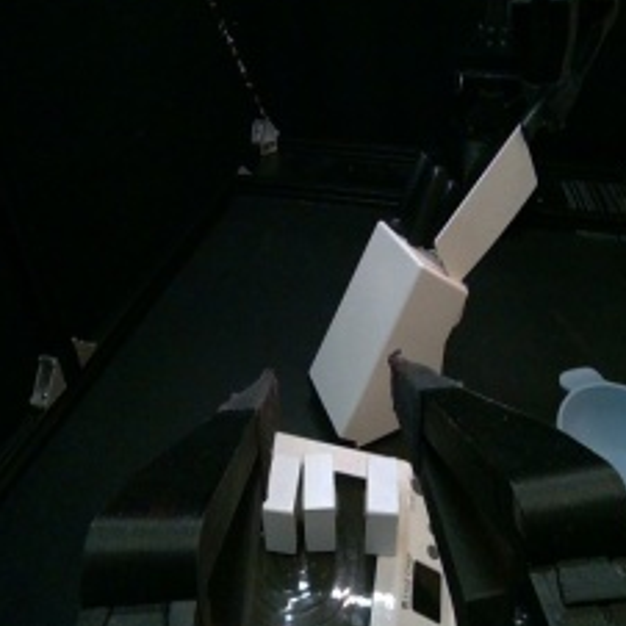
pixel (303, 214) depth from viewpoint:
71.8 cm
pixel (311, 250) depth from viewpoint:
64.3 cm
pixel (607, 361) depth from viewpoint:
47.3 cm
pixel (253, 306) depth from viewpoint:
55.7 cm
pixel (90, 574) depth from viewpoint:
7.0 cm
pixel (186, 621) depth from viewpoint:
6.9 cm
distance from camera to pixel (164, 602):
6.9 cm
